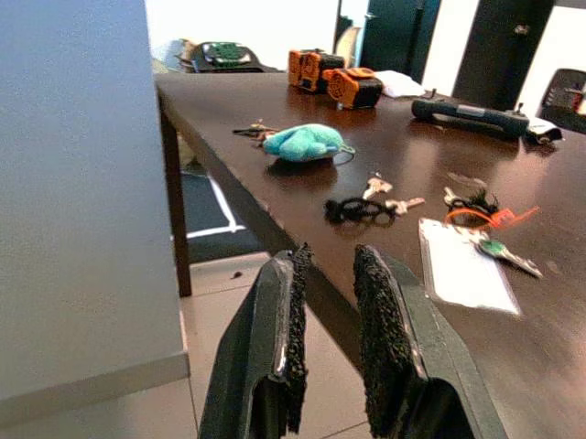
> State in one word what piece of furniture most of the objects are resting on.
Table
> For this image, determine the depth of the spot at pixel (120, 160). (in mm)
Around 658 millimeters
> Which one is less deep in the scene, the spot at pixel (407, 322) or the spot at pixel (505, 267)?
The spot at pixel (407, 322)
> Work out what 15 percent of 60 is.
It is 9.
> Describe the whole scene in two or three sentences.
A dark two-fingered gripper reaches toward the edge of a dark brown table. Several sets of keys lie on the table, along with a fuzzy teal item, a white card-like rectangle and some orange-and-black objects farther back. A plain wall or panel stands on the left, and dark doors are visible in the background.
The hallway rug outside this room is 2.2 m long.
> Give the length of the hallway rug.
The hallway rug is 2.2 m long.
> Give the 3D distance separating the spot at pixel (505, 267) and the spot at pixel (120, 160). (in mm)
Around 616 millimeters
> Is the spot at pixel (124, 141) more in the foreground than the keys at (366, 206)? (yes/no)
No
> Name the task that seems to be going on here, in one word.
Grasping
